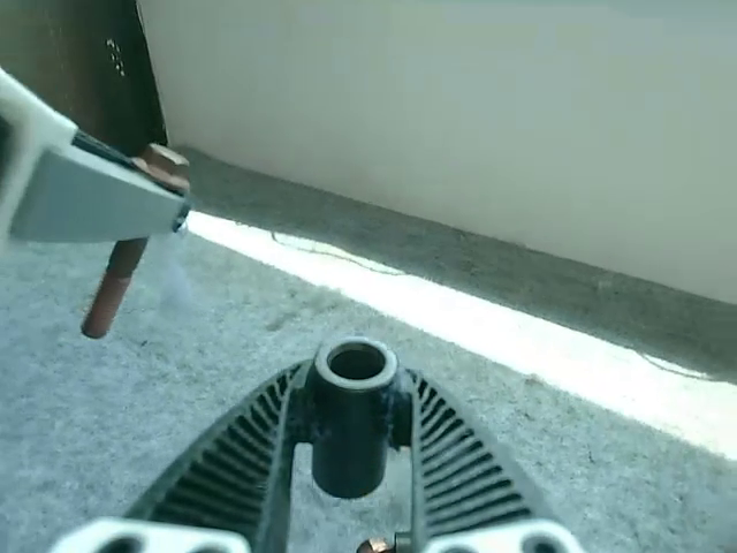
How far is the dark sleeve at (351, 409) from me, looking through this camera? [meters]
0.111 m.

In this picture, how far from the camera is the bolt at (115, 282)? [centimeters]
18.9 cm.

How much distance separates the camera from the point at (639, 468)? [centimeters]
28.9 cm.

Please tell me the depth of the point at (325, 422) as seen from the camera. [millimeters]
116 mm.

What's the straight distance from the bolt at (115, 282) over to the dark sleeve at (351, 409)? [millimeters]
122 mm.

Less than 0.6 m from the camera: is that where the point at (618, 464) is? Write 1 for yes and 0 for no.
1

